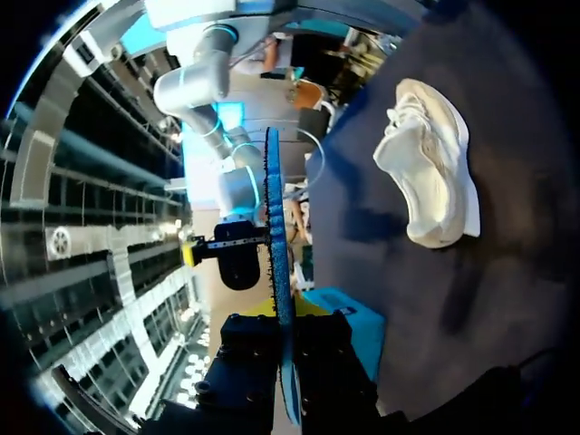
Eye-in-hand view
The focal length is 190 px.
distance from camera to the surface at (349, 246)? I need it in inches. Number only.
24.5
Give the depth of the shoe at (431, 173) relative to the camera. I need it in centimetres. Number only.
22.7
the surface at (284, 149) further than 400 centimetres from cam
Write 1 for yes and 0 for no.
0
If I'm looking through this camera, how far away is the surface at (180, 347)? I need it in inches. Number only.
192.3
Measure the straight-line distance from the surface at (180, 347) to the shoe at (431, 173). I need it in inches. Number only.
299.8
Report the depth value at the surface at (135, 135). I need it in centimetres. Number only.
365.0
